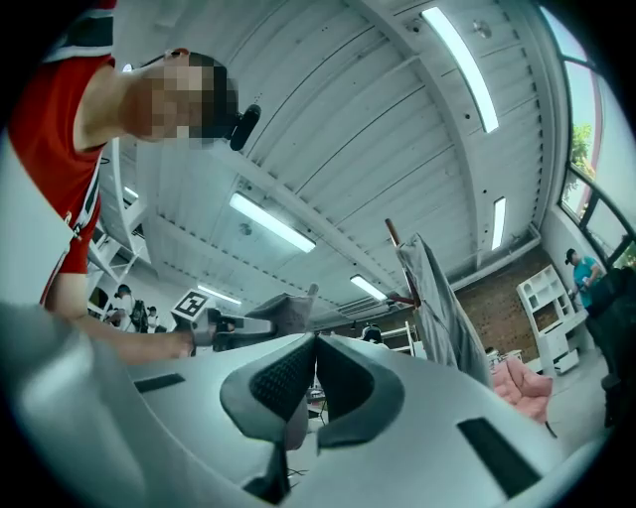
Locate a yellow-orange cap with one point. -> I can't see the yellow-orange cap here.
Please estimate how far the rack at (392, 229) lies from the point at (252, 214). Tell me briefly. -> Around 1.52 m.
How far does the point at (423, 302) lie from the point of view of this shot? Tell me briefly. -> 0.33 m or so.
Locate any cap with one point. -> (281, 312)
